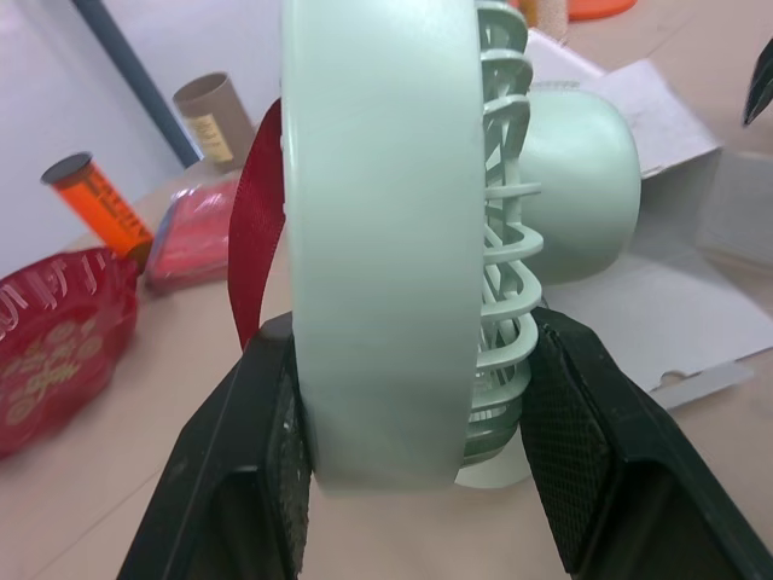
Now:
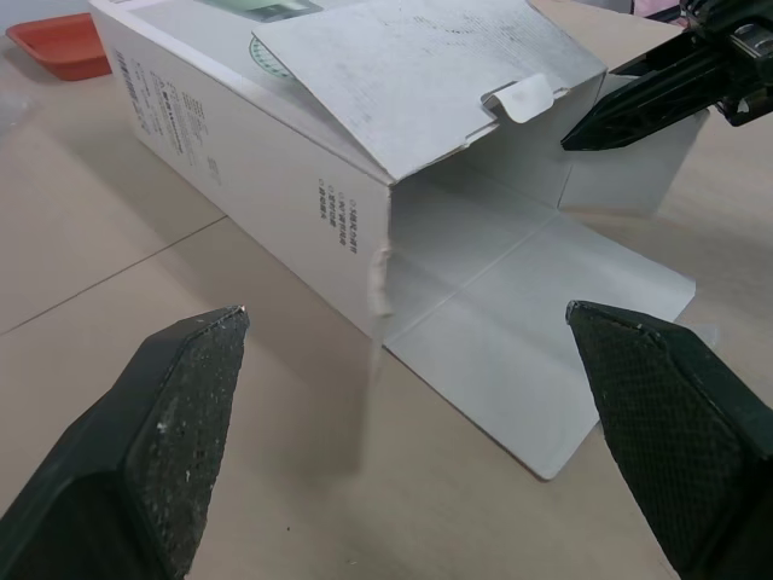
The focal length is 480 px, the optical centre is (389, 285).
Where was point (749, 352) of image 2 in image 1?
out of view
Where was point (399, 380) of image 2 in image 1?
hidden
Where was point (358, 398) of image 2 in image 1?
hidden
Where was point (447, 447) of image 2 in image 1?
hidden
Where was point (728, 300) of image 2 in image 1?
out of view
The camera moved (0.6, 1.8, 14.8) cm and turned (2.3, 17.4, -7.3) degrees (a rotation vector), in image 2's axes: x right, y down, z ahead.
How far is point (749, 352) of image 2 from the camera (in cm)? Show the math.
Same point in image 1: out of view, so can't triangulate
Depth ≈ 22.7 cm
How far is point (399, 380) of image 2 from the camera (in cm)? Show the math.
Same point in image 1: hidden, so can't triangulate
Depth ≈ 20.5 cm
